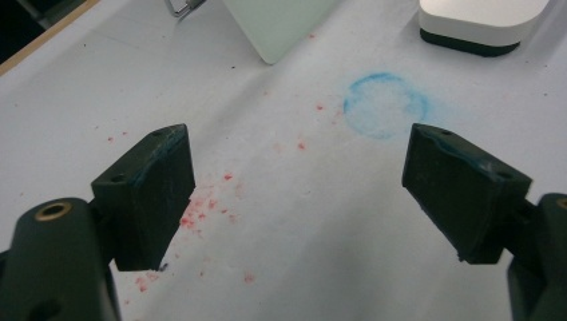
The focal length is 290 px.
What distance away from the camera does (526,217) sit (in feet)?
0.232

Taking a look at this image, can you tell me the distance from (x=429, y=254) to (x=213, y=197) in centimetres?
10.9

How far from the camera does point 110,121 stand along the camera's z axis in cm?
22.2

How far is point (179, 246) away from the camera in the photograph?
0.490 ft

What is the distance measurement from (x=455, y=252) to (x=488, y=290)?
16mm

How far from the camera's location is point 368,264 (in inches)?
4.79

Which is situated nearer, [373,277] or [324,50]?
[373,277]

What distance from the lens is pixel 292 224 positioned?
140mm

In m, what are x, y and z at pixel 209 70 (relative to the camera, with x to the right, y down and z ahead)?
(-0.056, -0.070, 0.224)

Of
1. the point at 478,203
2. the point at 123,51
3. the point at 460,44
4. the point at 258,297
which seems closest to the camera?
the point at 478,203

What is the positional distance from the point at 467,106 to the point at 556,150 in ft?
0.134

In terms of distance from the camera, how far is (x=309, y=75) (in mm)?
191

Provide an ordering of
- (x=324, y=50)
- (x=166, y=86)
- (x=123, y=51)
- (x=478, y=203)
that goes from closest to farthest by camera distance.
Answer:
(x=478, y=203)
(x=324, y=50)
(x=166, y=86)
(x=123, y=51)

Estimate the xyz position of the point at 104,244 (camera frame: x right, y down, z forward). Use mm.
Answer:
(-43, 20, 70)

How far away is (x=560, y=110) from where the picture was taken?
135 mm

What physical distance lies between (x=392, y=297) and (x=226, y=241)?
0.079 metres

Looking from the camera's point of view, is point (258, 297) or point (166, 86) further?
point (166, 86)

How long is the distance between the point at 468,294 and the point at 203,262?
4.45 inches

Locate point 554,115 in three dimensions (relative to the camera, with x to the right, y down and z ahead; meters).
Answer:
(0.127, -0.021, 0.134)

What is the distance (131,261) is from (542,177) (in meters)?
0.158

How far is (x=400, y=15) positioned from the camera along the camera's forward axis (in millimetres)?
200

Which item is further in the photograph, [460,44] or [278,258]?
[460,44]

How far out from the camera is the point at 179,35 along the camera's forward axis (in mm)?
264
